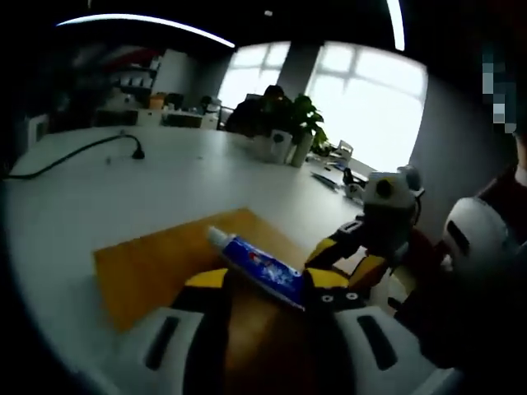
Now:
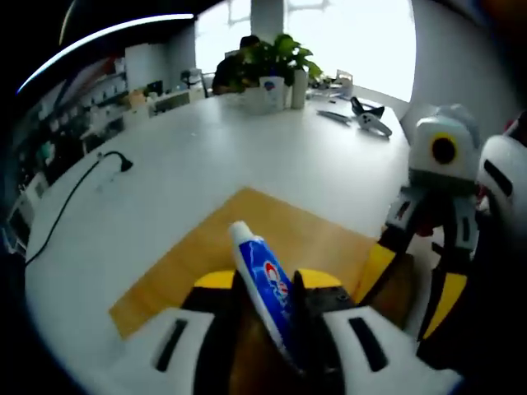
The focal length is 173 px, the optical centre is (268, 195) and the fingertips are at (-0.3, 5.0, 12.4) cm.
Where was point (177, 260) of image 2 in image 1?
[175, 237]
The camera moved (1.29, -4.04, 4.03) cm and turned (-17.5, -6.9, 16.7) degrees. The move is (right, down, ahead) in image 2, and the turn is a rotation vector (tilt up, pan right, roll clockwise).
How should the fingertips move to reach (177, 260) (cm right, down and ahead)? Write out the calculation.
Same point in image 1: (175, 237)
Lens distortion: significant, but it mostly cancels in the depth
Corrected for the turn = (175, 237) rotated by (17.5, 6.9, -16.7) degrees = (211, 203)
Shift in y = 203 - 260 = -57 px
Pixels from centre = 203 - 195 = 8 px
Depth = (focal length · move down - pixels from centre · move ahead) / shift = (173 · (-4.04) - 8 · 4.03) / (-57) = (-698.92 - 32.24) / (-57) = -731.16 / (-57) = 12.8 cm
Right of the camera ≈ -7.9 cm
Down from the camera ≈ 5.6 cm
From the fingertips = (right, down, depth) - fingertips = (-7.9, 5.6, 12.8) - (-0.3, 5.0, 12.4) = (-7.6, 0.6, 0.4) cm
Would closing now pinch that exact spot? no
